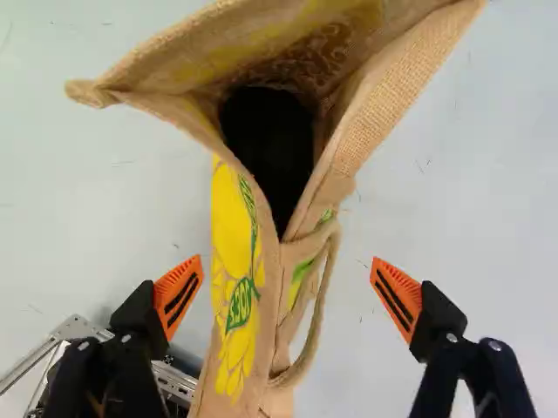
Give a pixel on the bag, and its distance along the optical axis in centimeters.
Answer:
(383, 112), 11.4 centimeters

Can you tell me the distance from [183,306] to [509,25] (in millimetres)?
692

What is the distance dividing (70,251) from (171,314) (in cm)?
52.1

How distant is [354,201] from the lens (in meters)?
0.445

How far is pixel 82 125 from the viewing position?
0.386 metres

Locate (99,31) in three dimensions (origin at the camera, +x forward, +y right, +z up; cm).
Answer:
(34.8, -33.1, 32.7)

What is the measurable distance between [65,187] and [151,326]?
501 mm

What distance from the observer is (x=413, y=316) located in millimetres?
119

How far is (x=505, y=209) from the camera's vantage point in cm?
46.3

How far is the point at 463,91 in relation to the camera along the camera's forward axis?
39.6cm

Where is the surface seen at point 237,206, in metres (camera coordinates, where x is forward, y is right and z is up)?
(0.276, -0.066, 0.014)

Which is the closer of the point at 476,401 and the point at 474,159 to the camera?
the point at 476,401

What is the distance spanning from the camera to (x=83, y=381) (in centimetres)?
8.6

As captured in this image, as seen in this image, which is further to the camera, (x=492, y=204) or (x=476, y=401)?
(x=492, y=204)

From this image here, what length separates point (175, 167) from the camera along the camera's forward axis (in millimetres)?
414

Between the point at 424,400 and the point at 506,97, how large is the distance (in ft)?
1.937

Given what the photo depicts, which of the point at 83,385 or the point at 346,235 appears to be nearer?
the point at 83,385

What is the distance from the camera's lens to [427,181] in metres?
0.440

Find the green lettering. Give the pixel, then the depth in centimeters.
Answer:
(241,306), 28.7 centimeters
